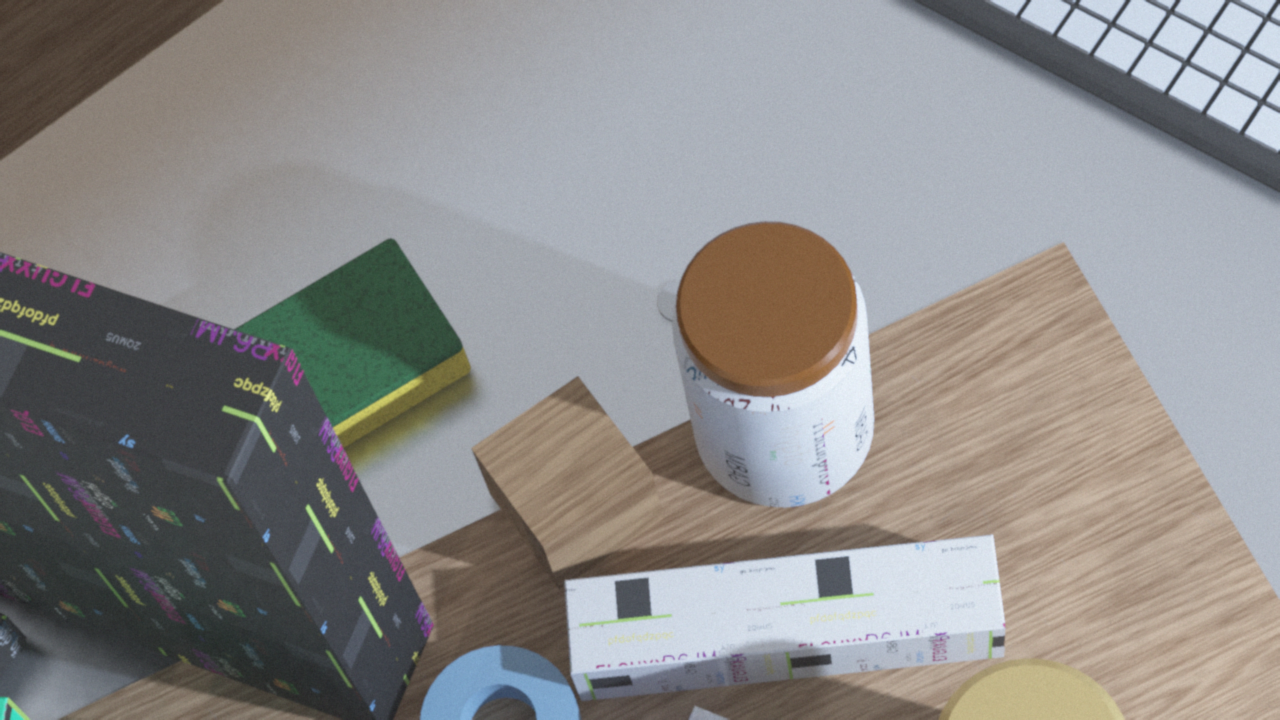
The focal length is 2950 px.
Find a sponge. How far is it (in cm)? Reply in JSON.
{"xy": [367, 340], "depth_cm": 128.0}
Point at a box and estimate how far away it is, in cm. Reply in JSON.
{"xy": [785, 618], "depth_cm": 119.9}
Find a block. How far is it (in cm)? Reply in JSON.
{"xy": [569, 482], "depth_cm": 121.6}
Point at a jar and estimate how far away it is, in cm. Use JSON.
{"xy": [775, 363], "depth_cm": 114.3}
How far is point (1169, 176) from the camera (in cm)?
130.6
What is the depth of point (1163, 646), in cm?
122.0
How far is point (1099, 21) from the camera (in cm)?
132.1
